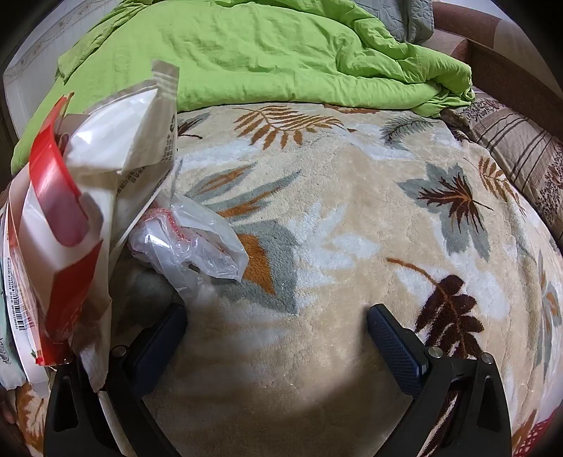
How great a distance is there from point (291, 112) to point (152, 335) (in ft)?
1.01

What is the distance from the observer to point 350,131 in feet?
0.77

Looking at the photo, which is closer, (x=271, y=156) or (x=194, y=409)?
(x=194, y=409)

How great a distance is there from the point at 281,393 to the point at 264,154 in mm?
186

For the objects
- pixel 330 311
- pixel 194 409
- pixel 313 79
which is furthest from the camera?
pixel 313 79

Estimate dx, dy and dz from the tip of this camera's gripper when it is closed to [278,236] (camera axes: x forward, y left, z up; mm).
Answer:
(2, 1, 41)

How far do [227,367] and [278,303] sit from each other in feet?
0.14

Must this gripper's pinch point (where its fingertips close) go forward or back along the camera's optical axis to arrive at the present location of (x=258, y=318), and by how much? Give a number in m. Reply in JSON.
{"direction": "back", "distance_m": 0.028}

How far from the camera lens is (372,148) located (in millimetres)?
211

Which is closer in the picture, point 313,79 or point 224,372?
point 224,372

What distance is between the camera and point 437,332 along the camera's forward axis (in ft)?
0.30

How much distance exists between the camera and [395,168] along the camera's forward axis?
19.0 cm

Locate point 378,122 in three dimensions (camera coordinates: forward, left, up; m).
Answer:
(0.280, -0.162, 0.194)

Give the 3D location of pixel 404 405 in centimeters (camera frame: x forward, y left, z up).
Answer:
(6.9, -6.2, -7.9)

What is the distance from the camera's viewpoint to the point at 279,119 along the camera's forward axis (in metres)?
0.25

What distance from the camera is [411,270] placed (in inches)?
4.59

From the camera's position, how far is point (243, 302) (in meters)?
0.11

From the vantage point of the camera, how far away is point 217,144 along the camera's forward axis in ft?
0.68

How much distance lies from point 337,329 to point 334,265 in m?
0.04

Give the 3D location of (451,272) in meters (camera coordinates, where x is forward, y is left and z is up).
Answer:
(0.114, -0.122, -0.020)

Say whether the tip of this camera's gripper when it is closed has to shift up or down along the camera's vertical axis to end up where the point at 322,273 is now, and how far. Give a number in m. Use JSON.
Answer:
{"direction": "up", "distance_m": 0.020}

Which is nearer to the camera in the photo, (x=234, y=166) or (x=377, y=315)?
(x=377, y=315)

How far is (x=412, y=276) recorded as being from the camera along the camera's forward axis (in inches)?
4.48

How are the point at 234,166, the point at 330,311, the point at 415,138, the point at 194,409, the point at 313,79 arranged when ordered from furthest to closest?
the point at 313,79 → the point at 415,138 → the point at 234,166 → the point at 330,311 → the point at 194,409

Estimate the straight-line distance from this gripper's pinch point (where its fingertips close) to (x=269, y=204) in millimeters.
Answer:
66

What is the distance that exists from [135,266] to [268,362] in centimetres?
10.1

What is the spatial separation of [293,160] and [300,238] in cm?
8.5
